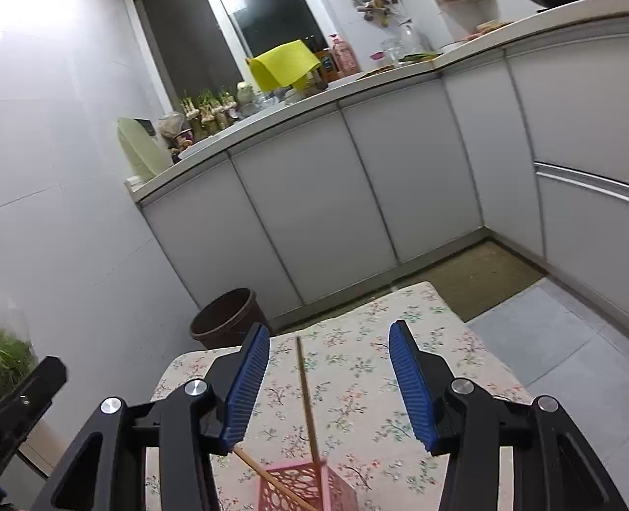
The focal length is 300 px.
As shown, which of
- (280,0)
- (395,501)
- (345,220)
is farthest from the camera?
(280,0)

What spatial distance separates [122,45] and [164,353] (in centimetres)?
154.6

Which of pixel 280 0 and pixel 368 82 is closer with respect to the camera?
pixel 368 82

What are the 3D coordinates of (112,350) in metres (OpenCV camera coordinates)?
(-0.507, 0.236, 0.600)

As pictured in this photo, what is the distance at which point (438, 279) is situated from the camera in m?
1.046

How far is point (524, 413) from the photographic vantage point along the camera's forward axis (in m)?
0.062

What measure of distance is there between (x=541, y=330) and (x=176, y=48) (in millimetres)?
2097

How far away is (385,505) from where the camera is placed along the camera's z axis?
0.231 m

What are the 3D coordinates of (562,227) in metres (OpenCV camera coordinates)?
(0.653, -0.075, 0.590)

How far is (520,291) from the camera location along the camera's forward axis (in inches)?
30.94

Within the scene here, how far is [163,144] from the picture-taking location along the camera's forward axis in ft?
4.251

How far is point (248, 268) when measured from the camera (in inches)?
42.05

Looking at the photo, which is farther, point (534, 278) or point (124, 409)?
point (534, 278)

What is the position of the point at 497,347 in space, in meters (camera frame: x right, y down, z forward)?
(0.484, 0.247, 0.668)

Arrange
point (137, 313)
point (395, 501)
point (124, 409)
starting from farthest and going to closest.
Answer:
point (137, 313)
point (395, 501)
point (124, 409)

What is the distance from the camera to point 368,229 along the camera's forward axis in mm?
1046

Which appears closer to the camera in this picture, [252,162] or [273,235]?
[252,162]

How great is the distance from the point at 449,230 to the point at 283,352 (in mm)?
829

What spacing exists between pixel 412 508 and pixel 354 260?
0.908m

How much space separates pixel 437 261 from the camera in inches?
44.02

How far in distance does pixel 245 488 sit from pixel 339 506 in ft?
0.606

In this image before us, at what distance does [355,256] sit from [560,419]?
1.034 m

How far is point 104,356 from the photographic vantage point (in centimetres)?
56.1
